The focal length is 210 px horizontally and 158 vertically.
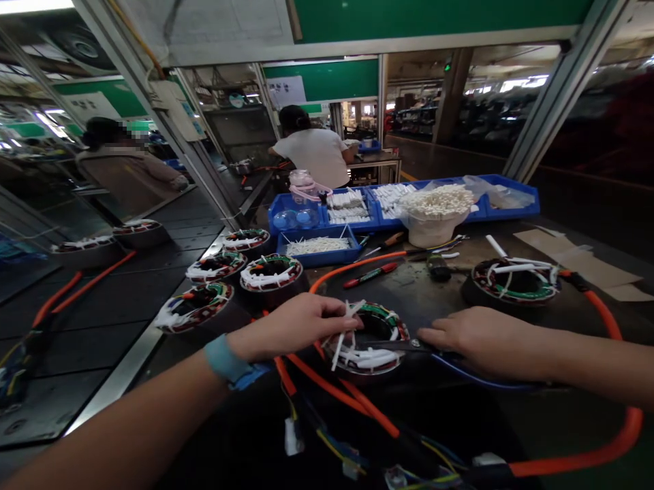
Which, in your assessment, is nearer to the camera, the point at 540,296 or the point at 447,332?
the point at 447,332

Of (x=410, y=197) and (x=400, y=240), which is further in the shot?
(x=400, y=240)

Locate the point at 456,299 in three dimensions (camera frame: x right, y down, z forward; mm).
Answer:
(247, 137, 386)

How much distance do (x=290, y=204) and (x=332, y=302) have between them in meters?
0.62

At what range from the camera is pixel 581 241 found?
502mm

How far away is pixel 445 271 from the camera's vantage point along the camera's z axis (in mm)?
429

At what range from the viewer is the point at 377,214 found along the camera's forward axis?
599 millimetres

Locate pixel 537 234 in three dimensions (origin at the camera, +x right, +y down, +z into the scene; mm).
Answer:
(574, -37, 533)

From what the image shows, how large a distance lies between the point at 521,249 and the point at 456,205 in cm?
24.6

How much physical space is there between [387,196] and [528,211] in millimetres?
421

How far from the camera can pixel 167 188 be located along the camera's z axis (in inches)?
58.62

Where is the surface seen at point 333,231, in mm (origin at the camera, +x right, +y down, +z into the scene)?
(21, -53, 610)

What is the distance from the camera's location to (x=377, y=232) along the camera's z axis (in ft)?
2.08

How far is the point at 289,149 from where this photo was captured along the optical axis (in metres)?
1.34

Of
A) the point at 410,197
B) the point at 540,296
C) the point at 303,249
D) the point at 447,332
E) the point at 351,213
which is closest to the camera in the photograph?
the point at 447,332

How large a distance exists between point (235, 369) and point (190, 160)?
620 millimetres

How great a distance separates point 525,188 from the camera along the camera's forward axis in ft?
1.95

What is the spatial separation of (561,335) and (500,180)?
2.484 feet

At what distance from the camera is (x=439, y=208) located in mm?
445

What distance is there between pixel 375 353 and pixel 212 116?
8.168 ft

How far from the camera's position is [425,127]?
5.50m

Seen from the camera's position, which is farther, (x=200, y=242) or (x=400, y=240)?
(x=200, y=242)

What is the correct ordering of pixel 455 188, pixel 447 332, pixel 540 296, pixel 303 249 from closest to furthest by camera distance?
pixel 447 332, pixel 540 296, pixel 455 188, pixel 303 249
